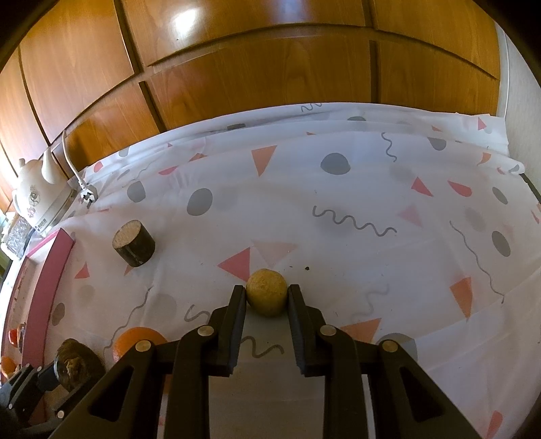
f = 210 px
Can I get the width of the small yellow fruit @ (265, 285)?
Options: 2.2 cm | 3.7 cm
2.2 cm

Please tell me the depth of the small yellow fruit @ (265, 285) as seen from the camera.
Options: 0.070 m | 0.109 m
0.109 m

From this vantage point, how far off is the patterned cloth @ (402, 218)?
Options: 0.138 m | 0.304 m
0.138 m

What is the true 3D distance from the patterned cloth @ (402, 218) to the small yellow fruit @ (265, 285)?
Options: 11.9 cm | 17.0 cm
11.9 cm

